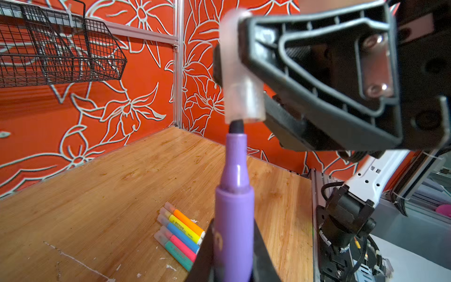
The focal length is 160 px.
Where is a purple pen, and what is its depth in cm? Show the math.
Position in the image: (234, 207)
Opposite edges: (215, 200), (254, 201)
Size in the image = √((254 - 215)² + (201 - 200)²) = 39 px
Physical size ≈ 1.4 cm
Distance = focal length · physical size / size in the image = 160 · 1.4 / 39 = 5.7 cm
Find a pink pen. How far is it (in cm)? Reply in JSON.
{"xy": [171, 237], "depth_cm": 35.4}
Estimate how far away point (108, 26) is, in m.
0.481
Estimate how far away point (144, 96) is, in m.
0.692
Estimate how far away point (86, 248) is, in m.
0.320
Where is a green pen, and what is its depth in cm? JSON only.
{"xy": [174, 251], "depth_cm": 33.2}
